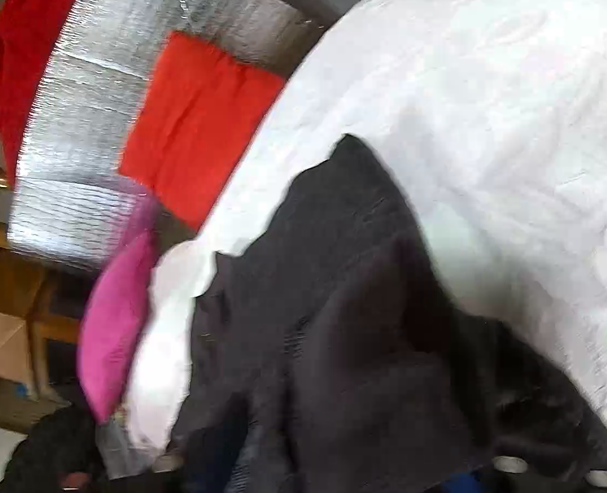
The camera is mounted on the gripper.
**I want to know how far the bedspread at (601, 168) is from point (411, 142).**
About 0.147 m.

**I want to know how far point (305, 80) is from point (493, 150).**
About 0.412 m.

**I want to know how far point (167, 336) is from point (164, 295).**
About 0.085 m.

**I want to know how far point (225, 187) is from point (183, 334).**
About 0.296 m.

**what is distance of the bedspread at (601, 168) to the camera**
About 0.118 m.

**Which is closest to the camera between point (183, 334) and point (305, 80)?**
Point (305, 80).

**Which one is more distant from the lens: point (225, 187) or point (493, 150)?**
Point (225, 187).

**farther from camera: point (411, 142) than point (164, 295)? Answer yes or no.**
No.

